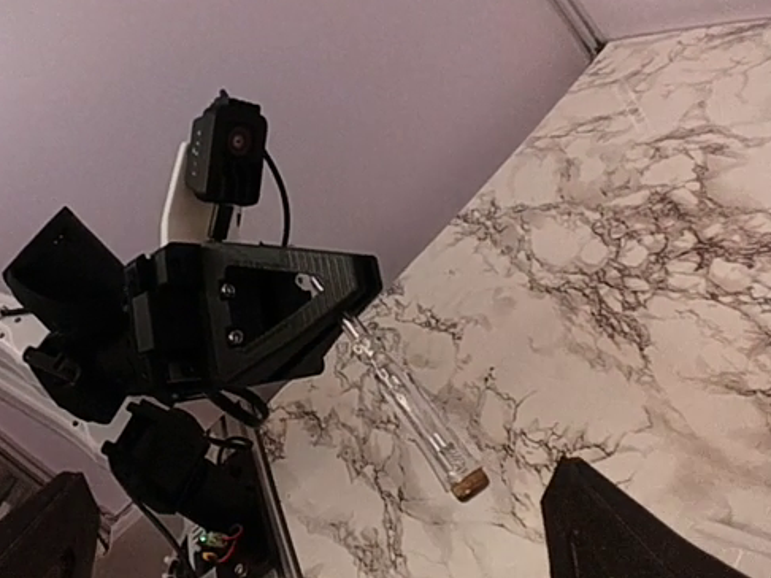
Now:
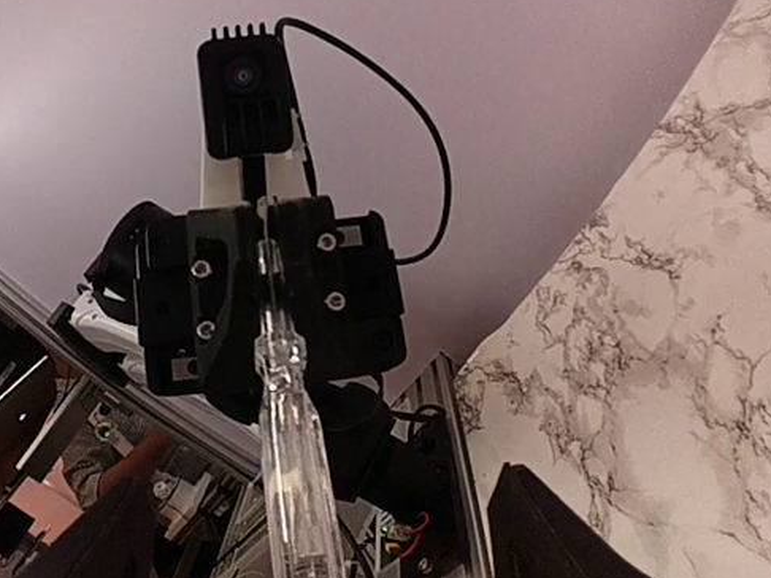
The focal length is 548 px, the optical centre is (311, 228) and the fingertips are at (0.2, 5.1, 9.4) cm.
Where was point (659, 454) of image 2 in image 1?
[439, 472]
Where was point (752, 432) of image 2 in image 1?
[516, 452]
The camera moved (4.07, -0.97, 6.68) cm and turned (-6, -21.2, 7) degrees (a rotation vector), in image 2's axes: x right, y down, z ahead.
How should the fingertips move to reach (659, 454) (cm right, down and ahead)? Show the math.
Match in image 1: (439, 472)
Lens distortion: too large to triangulate
Depth ≈ 25.4 cm
Right of the camera ≈ 20.1 cm
Down from the camera ≈ 13.1 cm
Offset = (right, down, depth) − fingertips = (20.1, 13.1, 25.4) − (0.2, 5.1, 9.4) = (19.9, 8.0, 16.0) cm
Between the fingers? no
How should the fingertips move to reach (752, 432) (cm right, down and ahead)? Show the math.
Match in image 1: (516, 452)
Lens distortion: too large to triangulate
Depth ≈ 20.2 cm
Right of the camera ≈ 22.5 cm
Down from the camera ≈ 10.4 cm
Offset = (right, down, depth) − fingertips = (22.5, 10.4, 20.2) − (0.2, 5.1, 9.4) = (22.3, 5.3, 10.8) cm
Between the fingers? no
